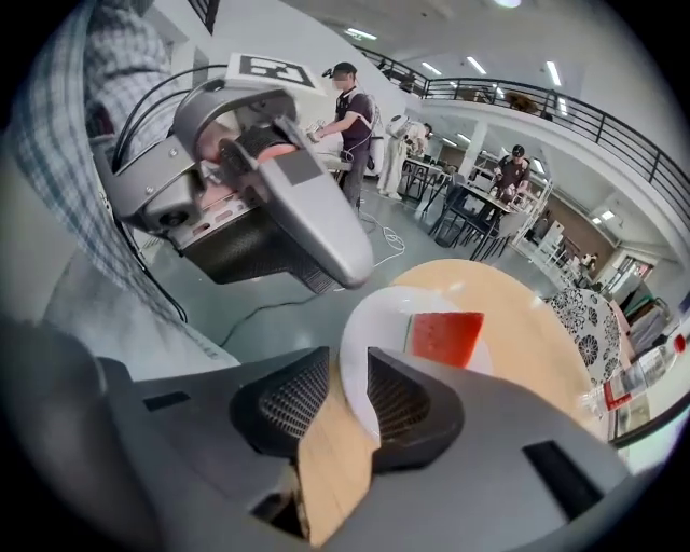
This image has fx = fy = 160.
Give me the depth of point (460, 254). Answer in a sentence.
I'd say 1722 millimetres.

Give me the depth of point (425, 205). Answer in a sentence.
I'd say 2725 millimetres.

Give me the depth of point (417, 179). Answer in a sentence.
I'd say 2915 millimetres.

